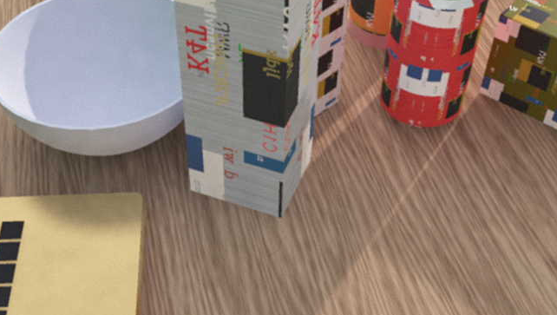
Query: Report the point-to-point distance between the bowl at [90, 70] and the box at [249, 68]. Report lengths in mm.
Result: 242 mm
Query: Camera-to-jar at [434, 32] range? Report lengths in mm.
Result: 589 mm
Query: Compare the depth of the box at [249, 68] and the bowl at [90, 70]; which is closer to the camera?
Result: The box
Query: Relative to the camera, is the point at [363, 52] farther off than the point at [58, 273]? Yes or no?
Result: Yes
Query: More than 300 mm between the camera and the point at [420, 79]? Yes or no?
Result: Yes
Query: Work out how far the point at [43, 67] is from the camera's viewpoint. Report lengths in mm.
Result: 671 mm
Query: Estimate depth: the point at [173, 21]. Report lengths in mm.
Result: 676 mm
